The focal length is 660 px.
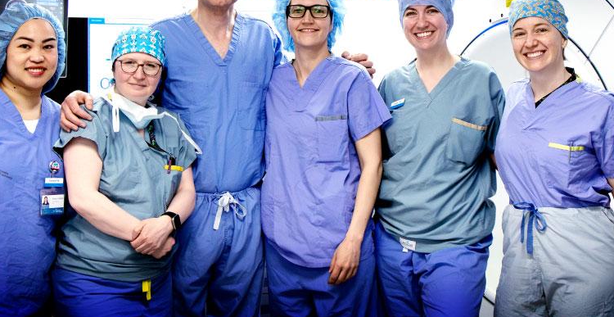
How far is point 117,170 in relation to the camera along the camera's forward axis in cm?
156

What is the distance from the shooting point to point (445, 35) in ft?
5.94

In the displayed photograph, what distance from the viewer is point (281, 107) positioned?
179 centimetres

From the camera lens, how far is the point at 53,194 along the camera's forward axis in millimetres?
1556

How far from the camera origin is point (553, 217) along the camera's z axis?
153cm

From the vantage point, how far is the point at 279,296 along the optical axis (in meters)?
1.82

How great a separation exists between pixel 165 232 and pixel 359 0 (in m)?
2.35

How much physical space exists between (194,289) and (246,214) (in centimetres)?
24

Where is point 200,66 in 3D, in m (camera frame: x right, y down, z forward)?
(-0.28, -0.25, 1.81)

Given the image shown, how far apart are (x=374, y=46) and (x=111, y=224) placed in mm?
2368

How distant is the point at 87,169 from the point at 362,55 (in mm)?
823

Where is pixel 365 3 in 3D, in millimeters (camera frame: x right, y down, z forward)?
(319, -843, 3574)

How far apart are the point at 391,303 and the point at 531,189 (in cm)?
51

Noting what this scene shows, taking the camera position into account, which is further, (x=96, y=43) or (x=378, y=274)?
(x=96, y=43)

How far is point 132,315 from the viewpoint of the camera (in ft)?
5.28

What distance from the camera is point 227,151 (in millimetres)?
1781

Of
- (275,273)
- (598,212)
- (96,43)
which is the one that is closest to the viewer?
(598,212)

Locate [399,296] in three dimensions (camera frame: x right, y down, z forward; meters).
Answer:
(0.25, 0.38, 1.79)

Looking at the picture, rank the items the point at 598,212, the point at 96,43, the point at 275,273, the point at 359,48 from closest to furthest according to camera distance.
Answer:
the point at 598,212, the point at 275,273, the point at 96,43, the point at 359,48

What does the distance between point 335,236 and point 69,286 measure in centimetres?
64

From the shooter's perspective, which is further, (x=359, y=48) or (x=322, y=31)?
(x=359, y=48)

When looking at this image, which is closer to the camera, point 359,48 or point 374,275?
point 374,275

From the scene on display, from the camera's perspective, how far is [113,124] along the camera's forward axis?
1.55 m
